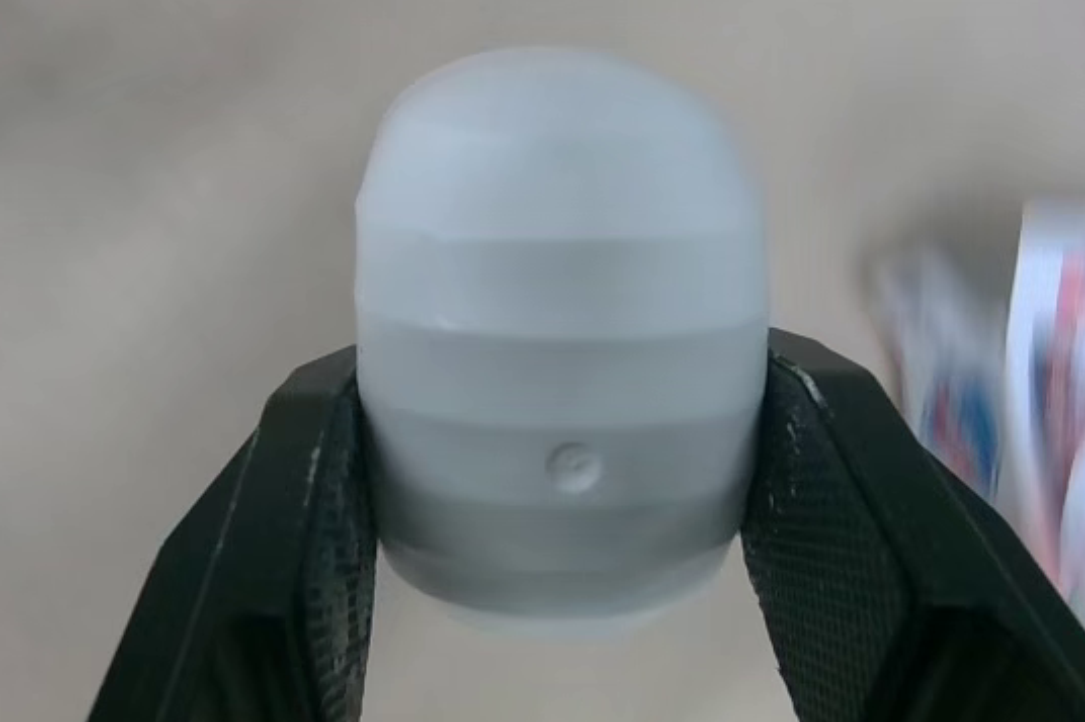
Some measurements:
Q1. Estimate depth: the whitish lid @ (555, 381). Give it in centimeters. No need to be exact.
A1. About 7 cm.

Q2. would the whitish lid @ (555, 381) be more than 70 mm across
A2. No.

